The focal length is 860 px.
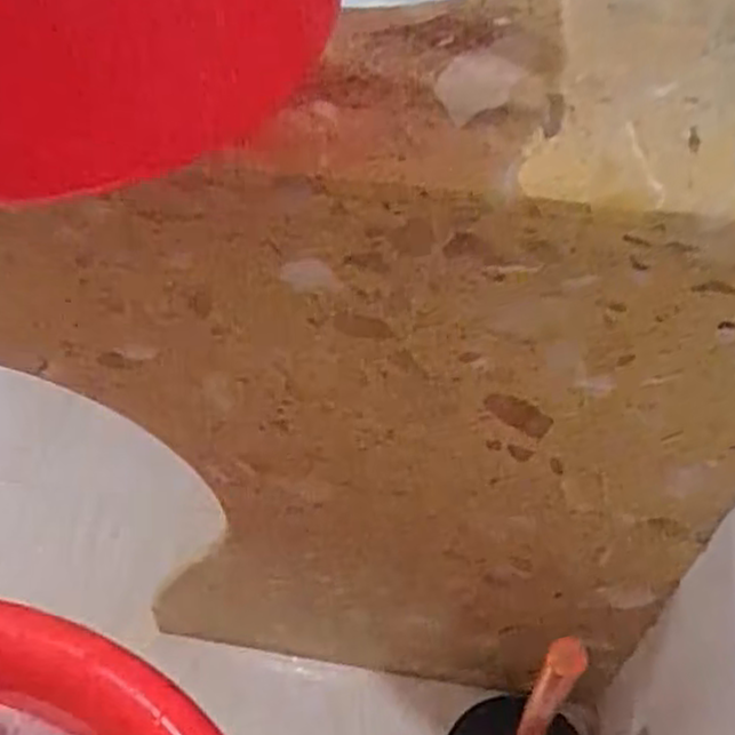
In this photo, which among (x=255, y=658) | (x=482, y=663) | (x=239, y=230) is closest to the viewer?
(x=239, y=230)

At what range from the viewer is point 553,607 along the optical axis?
0.730 metres

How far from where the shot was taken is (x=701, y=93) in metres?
0.358

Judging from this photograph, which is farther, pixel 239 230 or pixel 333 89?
pixel 239 230

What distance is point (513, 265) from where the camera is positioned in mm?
400

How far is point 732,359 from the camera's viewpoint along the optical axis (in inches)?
16.74

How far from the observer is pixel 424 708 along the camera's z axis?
38.30 inches

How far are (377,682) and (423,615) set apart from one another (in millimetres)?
230

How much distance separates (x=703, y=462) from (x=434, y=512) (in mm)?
206

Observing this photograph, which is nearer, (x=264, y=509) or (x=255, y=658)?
(x=264, y=509)

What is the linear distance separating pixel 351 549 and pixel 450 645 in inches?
9.40

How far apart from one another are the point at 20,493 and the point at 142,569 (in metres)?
0.229

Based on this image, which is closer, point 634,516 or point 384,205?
point 384,205

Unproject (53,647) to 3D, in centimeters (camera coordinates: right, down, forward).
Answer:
(-16.7, 15.0, 45.8)

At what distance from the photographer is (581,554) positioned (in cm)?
63.8

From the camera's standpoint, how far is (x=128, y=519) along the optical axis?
133.1 centimetres

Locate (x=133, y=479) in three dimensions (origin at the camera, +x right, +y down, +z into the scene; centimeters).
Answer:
(-35.6, 17.3, 131.6)

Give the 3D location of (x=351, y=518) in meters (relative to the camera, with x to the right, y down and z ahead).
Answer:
(-0.012, 0.119, 0.670)

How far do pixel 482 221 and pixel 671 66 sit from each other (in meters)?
0.110

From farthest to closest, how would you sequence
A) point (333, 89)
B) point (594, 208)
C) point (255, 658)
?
point (255, 658) > point (333, 89) > point (594, 208)

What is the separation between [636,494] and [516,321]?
0.183 meters

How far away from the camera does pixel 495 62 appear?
37.6 centimetres

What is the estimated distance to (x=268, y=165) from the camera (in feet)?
1.150
